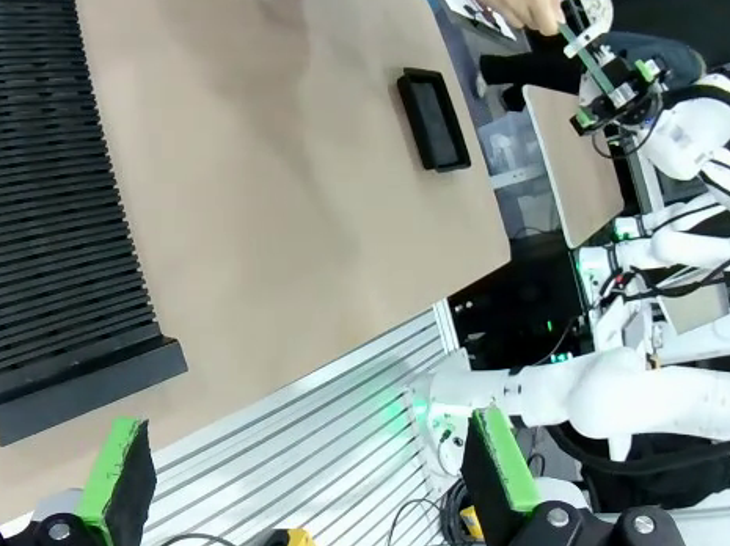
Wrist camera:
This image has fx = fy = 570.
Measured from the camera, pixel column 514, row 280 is 7.5 feet away.
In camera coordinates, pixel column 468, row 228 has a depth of 3.4 feet.
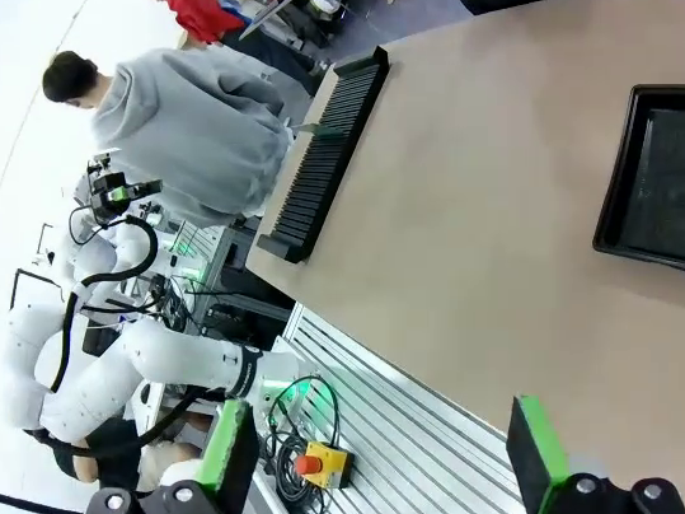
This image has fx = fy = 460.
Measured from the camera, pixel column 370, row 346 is 2.1 feet away.
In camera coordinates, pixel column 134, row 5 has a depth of 12.6 feet.
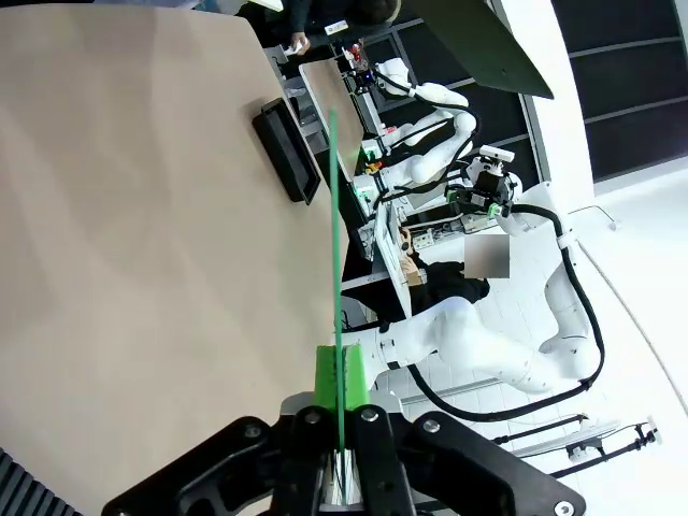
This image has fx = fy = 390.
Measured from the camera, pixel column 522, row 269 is 14.0 feet away.
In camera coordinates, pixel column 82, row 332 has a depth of 0.8 feet.
